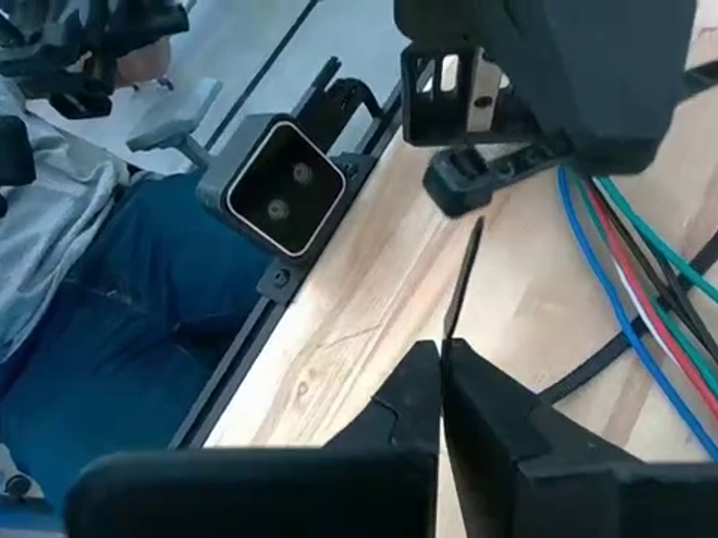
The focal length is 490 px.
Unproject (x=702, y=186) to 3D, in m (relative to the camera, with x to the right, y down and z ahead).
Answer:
(0.103, -0.025, 0.138)

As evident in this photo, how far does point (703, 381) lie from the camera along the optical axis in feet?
0.372

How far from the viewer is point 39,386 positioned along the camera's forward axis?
1.741 feet

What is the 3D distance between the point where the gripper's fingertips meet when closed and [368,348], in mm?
75

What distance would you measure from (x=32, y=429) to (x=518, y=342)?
552mm

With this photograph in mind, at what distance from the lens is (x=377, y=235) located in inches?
8.16

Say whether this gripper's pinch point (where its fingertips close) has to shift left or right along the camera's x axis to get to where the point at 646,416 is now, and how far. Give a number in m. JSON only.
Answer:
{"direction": "right", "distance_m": 0.056}

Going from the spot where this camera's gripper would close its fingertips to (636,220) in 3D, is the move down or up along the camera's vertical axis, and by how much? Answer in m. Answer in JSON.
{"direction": "up", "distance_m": 0.034}

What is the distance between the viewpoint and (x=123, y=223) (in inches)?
23.29

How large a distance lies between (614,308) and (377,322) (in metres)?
0.084

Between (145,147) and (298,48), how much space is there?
50.05 inches

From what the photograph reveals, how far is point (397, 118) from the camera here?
9.36 inches

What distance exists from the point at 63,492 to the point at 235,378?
0.392 m

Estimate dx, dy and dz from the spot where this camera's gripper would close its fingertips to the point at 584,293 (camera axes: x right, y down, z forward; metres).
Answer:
(0.051, -0.012, 0.035)

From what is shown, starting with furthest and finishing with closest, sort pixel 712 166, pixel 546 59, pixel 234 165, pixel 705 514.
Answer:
pixel 234 165
pixel 712 166
pixel 546 59
pixel 705 514

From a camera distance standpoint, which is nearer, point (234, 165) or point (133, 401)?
point (234, 165)

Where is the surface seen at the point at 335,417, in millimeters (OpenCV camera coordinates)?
(-8, 54, 175)

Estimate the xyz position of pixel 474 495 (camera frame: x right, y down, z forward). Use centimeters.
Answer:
(1.9, 3.7, 7.7)

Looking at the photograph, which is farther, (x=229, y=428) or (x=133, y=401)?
(x=133, y=401)

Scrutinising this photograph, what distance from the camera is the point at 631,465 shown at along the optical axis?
3.6 centimetres

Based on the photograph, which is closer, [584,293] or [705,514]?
[705,514]

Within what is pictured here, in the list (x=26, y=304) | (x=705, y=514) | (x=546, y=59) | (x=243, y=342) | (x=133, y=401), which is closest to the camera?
(x=705, y=514)

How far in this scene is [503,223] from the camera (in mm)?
173

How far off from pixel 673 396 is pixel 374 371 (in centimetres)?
9.4

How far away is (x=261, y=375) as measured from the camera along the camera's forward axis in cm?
20.7

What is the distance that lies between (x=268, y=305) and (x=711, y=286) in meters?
0.172

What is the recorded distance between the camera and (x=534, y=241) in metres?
0.162
